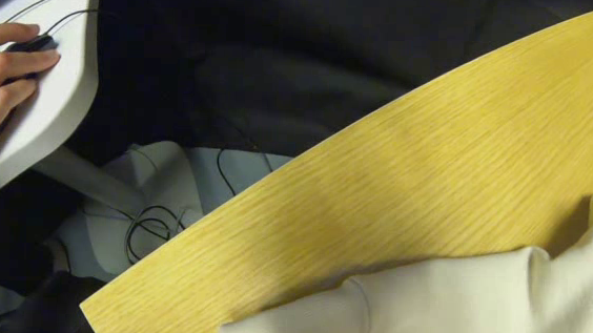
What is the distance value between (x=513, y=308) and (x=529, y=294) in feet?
0.040

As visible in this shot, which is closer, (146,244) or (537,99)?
(537,99)

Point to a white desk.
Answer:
[62, 80]

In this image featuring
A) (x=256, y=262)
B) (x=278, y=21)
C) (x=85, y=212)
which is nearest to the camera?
(x=256, y=262)

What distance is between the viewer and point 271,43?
28.20 inches

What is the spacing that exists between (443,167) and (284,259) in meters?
0.100

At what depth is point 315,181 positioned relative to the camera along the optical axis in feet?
0.544

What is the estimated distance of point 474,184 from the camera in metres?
0.165

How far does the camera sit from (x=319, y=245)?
0.499 ft

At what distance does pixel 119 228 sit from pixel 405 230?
3.076 feet

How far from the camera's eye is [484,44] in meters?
0.657

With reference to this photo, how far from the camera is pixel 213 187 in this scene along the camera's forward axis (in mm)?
899

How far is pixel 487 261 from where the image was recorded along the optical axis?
138mm

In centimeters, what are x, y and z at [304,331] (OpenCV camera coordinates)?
(0.2, 7.4, 11.9)

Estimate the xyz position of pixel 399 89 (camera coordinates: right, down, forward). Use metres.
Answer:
(0.263, -0.238, 0.843)

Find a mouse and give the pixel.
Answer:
[31,45]

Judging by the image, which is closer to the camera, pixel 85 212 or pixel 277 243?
pixel 277 243

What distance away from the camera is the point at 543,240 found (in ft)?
0.490

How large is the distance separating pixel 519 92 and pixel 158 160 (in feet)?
2.996
